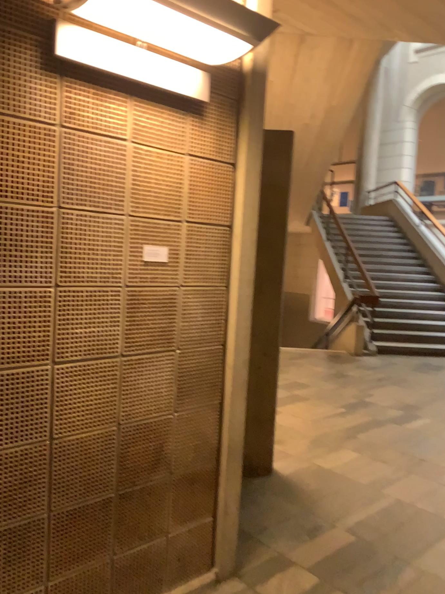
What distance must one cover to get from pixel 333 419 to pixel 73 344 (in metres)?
3.45

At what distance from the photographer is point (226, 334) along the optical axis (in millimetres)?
2193

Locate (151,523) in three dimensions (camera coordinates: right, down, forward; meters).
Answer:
(-0.28, 0.89, 2.03)

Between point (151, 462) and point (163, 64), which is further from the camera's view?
point (151, 462)

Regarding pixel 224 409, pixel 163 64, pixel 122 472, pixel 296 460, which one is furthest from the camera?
pixel 296 460

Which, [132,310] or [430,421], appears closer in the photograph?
[132,310]

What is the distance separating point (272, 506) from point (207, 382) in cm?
127

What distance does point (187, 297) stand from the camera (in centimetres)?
204

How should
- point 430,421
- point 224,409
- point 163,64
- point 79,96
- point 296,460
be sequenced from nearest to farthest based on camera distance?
point 79,96 < point 163,64 < point 224,409 < point 296,460 < point 430,421

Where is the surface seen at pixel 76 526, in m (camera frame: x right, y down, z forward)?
(-0.51, 0.80, 1.80)

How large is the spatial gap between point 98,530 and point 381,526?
5.68ft

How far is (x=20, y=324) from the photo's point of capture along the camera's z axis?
1591mm

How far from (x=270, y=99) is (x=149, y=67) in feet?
10.8

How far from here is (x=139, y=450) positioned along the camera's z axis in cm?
195

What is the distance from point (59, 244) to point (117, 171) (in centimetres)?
33

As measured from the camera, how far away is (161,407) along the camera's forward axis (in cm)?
200

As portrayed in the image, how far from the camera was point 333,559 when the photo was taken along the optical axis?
8.25 feet

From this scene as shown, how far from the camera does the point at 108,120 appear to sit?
1728 mm

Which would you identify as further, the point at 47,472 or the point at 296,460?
the point at 296,460

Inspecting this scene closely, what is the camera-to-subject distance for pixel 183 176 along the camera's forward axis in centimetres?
196

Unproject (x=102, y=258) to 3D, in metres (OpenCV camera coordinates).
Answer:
(-0.41, -0.13, 1.77)

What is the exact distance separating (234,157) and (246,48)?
0.48 metres

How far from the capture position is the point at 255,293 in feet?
10.7
